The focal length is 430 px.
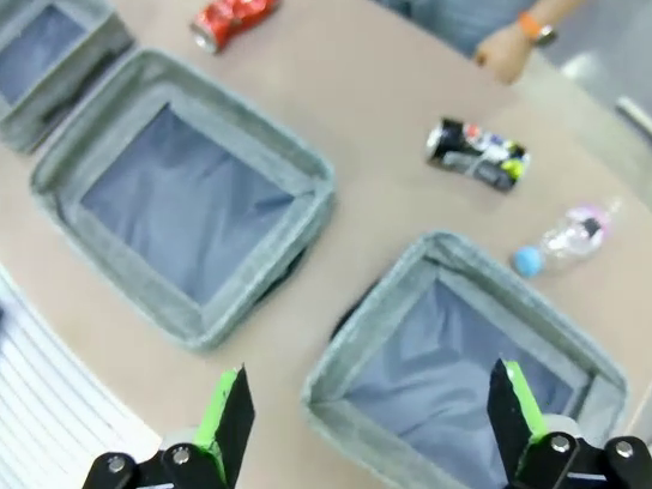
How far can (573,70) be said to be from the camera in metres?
1.621

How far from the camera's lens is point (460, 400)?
0.421m

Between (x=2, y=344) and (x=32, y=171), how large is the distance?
0.360 meters

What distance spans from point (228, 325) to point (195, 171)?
188mm

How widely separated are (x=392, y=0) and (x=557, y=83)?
1.342 meters

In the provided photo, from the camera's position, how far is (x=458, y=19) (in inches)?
23.74

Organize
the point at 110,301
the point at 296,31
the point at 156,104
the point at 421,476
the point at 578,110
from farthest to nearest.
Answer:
the point at 578,110
the point at 296,31
the point at 156,104
the point at 110,301
the point at 421,476

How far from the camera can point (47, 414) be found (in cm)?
54.1

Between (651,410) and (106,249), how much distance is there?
178.1 centimetres

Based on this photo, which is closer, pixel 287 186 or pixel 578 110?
pixel 287 186

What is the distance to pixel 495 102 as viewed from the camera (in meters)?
0.521

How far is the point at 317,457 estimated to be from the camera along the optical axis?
1.342 feet

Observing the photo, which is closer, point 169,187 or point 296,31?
point 169,187

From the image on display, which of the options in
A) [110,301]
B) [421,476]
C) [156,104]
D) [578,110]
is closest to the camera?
[421,476]

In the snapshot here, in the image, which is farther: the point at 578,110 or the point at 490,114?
the point at 578,110

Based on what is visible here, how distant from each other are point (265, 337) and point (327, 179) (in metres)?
0.170

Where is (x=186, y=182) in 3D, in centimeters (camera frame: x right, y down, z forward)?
(-15.7, -7.0, 47.5)

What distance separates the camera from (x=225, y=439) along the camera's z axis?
11.0cm

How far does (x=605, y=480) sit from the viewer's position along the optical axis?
77mm

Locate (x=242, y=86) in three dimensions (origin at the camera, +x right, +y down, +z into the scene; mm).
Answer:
(-103, -195, 514)

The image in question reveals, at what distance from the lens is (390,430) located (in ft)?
1.352

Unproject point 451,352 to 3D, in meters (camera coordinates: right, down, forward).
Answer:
(0.130, 0.112, 0.434)

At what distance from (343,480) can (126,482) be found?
376mm
